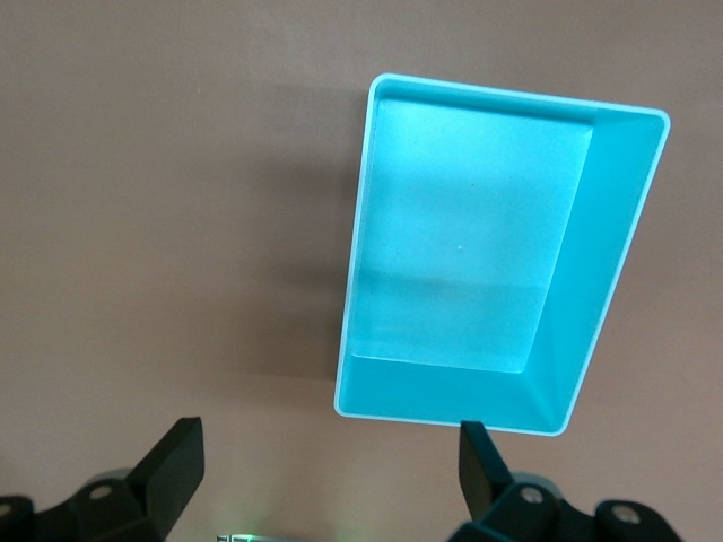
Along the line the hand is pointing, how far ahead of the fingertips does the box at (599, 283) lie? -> 244 millimeters in the pointing direction.
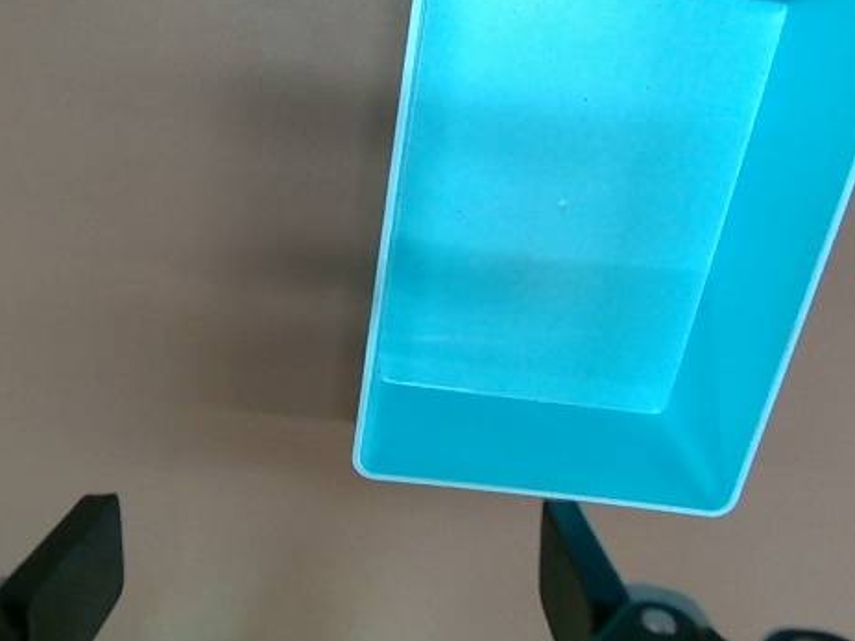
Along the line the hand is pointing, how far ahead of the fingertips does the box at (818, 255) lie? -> 222 millimeters in the pointing direction.
